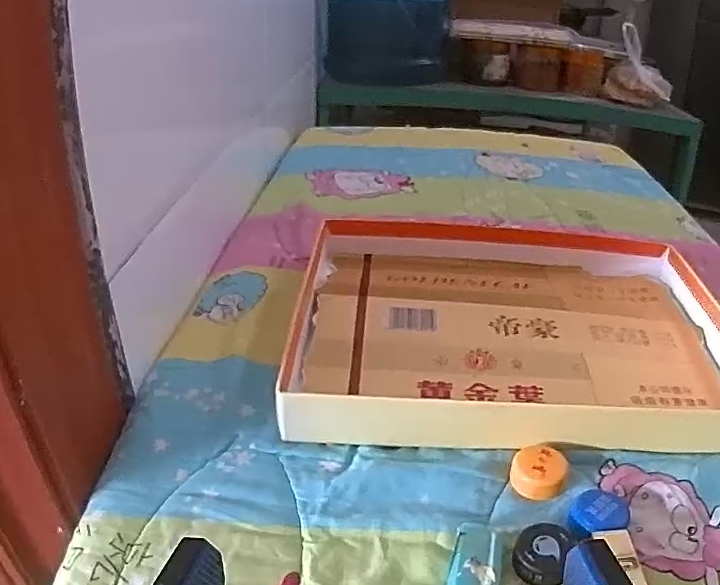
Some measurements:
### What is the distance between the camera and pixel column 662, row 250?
493 millimeters

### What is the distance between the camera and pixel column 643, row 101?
1190 millimeters

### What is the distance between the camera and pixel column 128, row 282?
352 millimeters

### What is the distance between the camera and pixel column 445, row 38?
1215 millimeters

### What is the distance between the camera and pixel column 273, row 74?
752 millimeters

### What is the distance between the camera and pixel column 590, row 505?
270 millimeters

